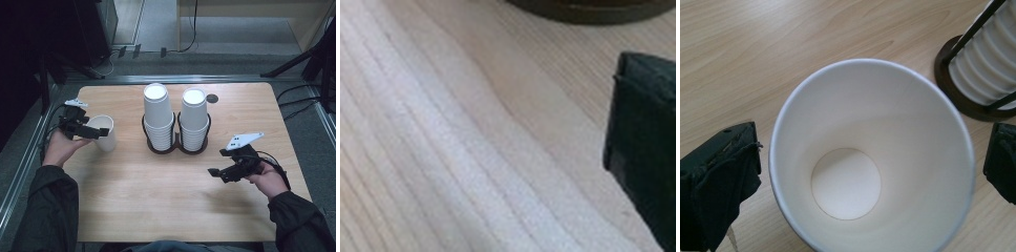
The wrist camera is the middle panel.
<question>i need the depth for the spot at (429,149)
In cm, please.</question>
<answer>18.1cm</answer>
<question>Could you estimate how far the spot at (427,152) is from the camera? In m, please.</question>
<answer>0.181m</answer>
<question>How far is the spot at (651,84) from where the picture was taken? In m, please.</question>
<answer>0.090m</answer>
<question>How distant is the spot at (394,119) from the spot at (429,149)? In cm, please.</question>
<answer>1.6cm</answer>
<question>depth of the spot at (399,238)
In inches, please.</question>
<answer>6.7in</answer>
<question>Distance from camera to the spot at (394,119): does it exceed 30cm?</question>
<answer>no</answer>
